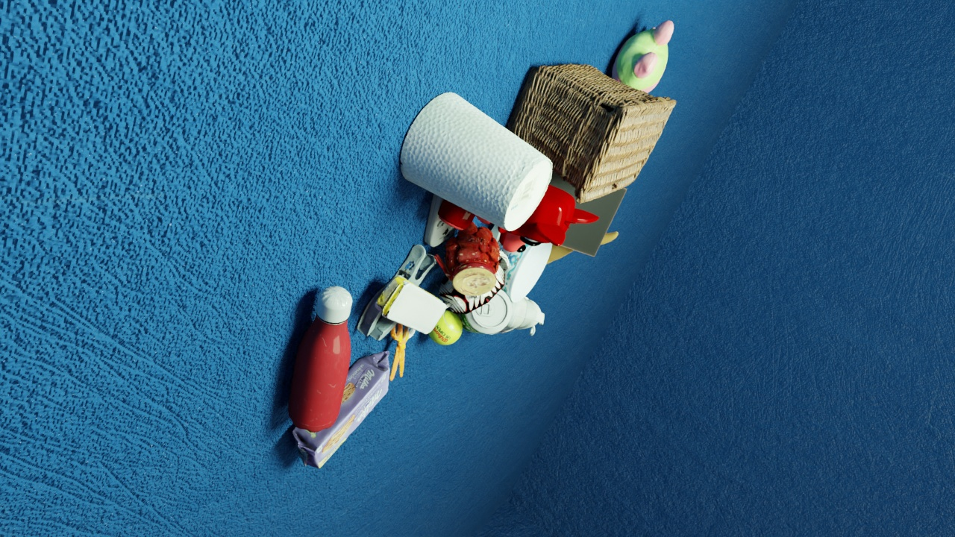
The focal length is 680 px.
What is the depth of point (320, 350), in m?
0.896
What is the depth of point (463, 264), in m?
1.060
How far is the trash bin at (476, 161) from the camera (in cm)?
89.4
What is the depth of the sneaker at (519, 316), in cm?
142.6
